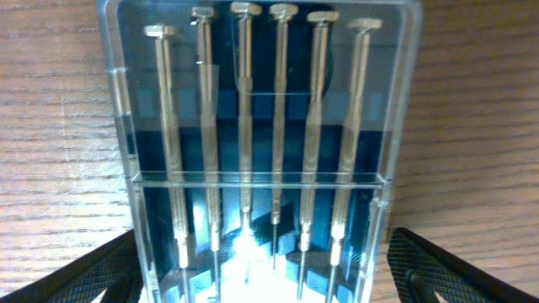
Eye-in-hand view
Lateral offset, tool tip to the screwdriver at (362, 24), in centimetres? right by 2.4
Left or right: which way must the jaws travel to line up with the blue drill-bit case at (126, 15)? left
